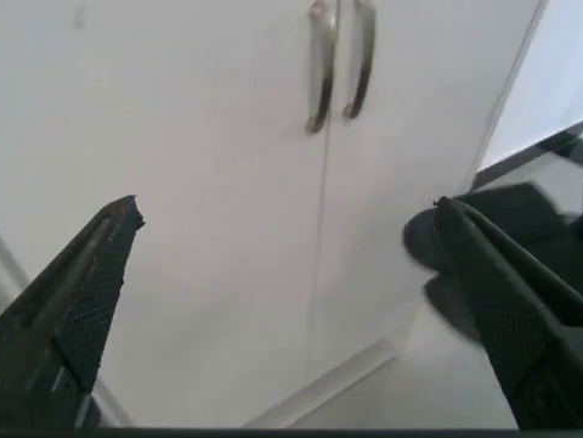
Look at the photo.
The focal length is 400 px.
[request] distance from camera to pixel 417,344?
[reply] 0.875 m
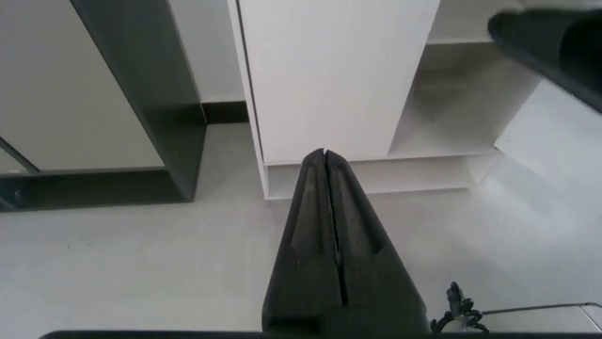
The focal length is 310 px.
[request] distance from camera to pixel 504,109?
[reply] 0.574 m
